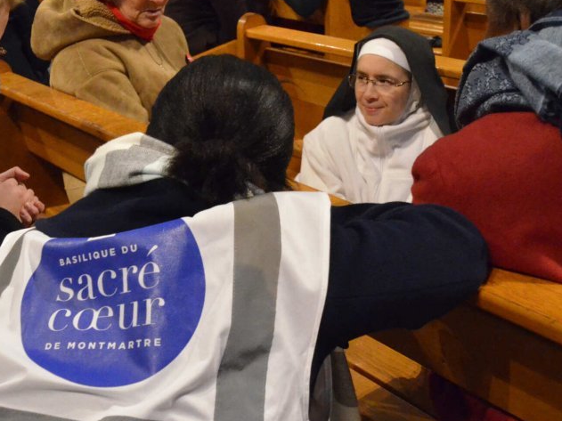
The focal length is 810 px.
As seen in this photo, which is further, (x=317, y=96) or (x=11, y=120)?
(x=317, y=96)

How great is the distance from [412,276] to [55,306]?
0.53 m

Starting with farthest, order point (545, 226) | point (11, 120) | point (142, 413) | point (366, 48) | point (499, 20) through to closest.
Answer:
1. point (11, 120)
2. point (366, 48)
3. point (499, 20)
4. point (545, 226)
5. point (142, 413)

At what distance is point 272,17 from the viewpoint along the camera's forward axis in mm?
5397

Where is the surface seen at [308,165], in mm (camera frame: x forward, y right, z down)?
(2716, 90, -152)

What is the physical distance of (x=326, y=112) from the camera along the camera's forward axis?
9.22 ft

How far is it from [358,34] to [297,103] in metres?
1.15

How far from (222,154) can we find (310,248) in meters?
0.20

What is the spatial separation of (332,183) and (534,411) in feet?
4.41

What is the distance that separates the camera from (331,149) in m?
2.66

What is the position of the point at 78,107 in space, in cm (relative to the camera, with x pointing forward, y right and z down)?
(246, -63, -32)

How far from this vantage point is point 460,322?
4.86 ft

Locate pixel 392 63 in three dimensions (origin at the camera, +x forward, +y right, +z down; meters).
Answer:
(2.47, 0.33, -0.44)

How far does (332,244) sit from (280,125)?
203mm

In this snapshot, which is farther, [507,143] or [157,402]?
[507,143]

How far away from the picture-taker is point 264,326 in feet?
3.67

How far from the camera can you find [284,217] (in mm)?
1158

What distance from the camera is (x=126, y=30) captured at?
2834 millimetres

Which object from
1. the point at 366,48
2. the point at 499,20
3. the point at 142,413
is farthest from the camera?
the point at 366,48

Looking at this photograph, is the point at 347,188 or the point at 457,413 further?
the point at 347,188

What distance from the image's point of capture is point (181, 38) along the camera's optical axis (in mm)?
3158

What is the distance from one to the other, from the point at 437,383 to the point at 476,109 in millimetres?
577

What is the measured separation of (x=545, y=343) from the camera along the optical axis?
1355 millimetres
